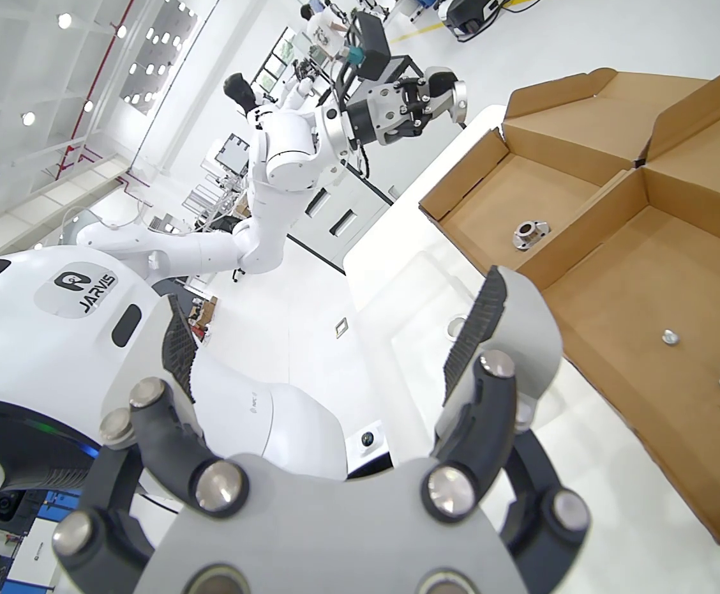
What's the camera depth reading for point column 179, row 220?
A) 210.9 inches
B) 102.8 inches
A
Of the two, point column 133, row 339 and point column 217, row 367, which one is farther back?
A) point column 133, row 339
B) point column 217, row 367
B
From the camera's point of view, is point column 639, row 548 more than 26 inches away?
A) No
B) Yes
A
